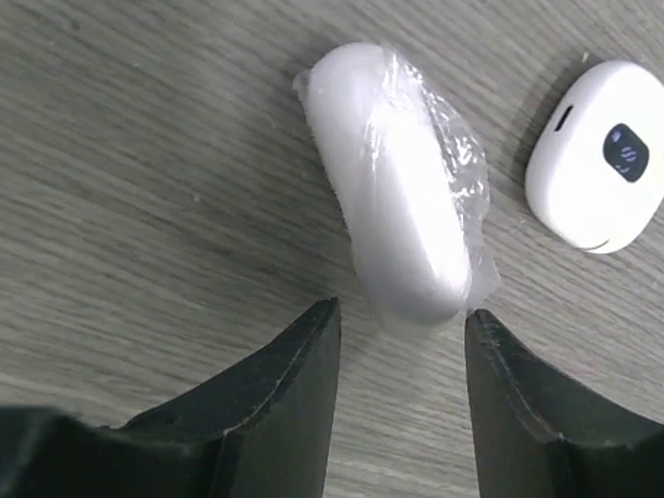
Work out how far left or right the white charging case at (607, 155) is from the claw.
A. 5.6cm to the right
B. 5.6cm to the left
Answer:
A.
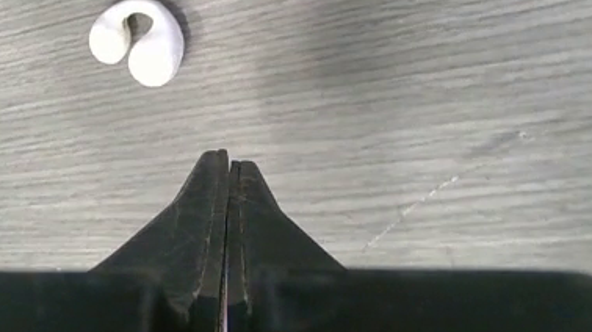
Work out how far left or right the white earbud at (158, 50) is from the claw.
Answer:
1.9cm to the left.
